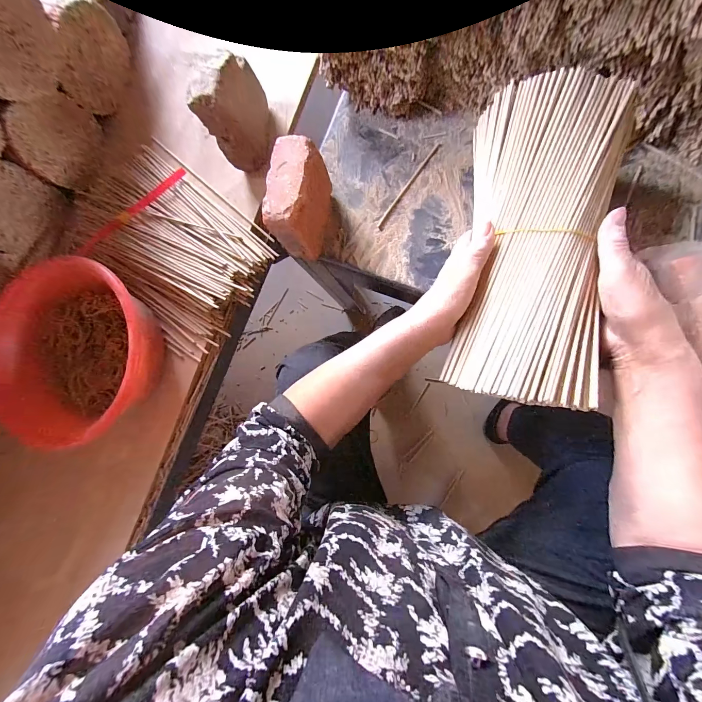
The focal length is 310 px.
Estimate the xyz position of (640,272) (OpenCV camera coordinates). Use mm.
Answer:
(253, -69, 267)

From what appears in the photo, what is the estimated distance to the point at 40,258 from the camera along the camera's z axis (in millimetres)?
534

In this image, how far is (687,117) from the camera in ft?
1.234

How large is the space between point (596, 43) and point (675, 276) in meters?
0.284

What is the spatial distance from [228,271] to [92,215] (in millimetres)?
275

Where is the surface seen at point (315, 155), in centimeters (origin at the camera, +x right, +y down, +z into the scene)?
(-4.6, -25.3, 39.4)

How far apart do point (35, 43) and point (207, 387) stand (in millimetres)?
535

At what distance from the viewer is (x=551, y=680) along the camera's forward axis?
18.3 centimetres

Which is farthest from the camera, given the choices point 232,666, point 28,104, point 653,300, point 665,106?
point 28,104

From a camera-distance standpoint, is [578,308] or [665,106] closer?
[578,308]

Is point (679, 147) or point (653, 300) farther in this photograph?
point (679, 147)

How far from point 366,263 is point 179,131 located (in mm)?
407

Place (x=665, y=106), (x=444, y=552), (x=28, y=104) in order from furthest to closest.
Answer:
1. (x=28, y=104)
2. (x=665, y=106)
3. (x=444, y=552)

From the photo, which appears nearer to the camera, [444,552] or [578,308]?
[578,308]

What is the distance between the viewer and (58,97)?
46.8cm

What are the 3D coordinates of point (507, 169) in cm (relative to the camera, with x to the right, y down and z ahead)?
(16.2, -18.8, 31.6)

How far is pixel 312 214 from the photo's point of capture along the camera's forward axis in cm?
41.9

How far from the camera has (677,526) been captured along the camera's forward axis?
0.900 ft

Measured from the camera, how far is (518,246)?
30.5 cm

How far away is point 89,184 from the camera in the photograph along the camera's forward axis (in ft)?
1.683

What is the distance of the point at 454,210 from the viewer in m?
0.445

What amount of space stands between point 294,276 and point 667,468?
862 mm

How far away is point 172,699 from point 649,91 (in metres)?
0.667
